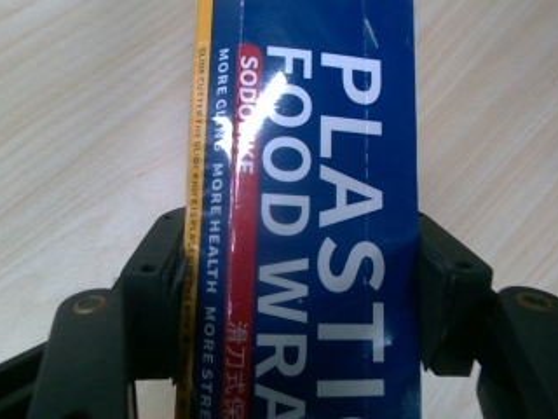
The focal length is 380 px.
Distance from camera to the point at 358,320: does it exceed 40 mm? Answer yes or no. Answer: yes
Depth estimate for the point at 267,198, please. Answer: 77 mm
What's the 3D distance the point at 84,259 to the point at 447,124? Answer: 204 mm
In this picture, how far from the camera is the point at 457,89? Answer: 224 mm
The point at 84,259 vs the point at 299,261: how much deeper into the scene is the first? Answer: 93 mm
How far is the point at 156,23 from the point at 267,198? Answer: 161 mm
